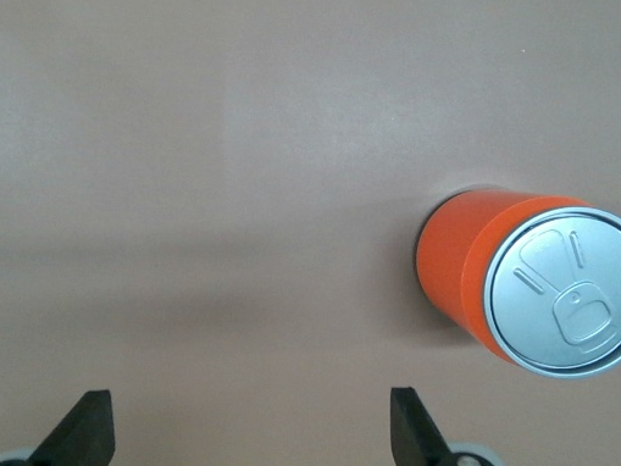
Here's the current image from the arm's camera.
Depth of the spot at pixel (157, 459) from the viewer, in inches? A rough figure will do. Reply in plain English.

Along the camera's viewing axis, the spot at pixel (157, 459) is 27 inches out.

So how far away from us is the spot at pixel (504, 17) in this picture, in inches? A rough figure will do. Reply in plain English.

The distance from the camera to the spot at pixel (504, 17) is 24 inches.

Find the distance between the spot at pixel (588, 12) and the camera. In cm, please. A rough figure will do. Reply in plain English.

Along the camera's viewing axis, the spot at pixel (588, 12) is 62 centimetres out.

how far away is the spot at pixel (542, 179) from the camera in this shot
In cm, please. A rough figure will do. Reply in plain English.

In camera coordinates, the spot at pixel (542, 179) has a depth of 64 centimetres.

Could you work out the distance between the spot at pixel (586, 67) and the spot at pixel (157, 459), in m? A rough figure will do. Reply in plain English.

The segment joining the spot at pixel (586, 67) and the spot at pixel (157, 459) has a length of 0.80 metres.

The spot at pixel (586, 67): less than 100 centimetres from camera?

Yes

